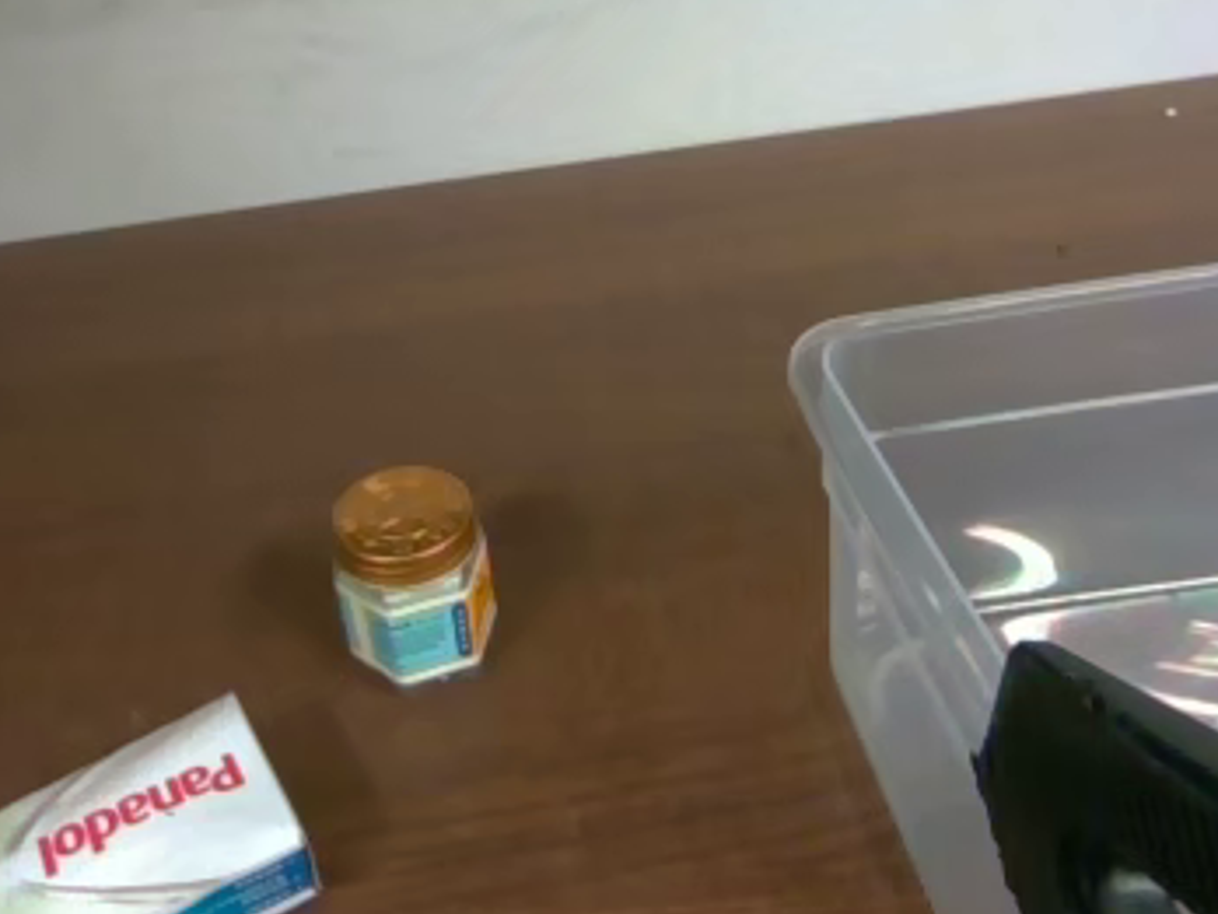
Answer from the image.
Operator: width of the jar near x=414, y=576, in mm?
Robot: 44 mm
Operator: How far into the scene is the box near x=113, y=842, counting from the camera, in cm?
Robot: 25.9 cm
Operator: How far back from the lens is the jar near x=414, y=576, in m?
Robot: 0.305 m
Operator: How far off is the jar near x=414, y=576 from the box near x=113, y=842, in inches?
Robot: 3.8 in
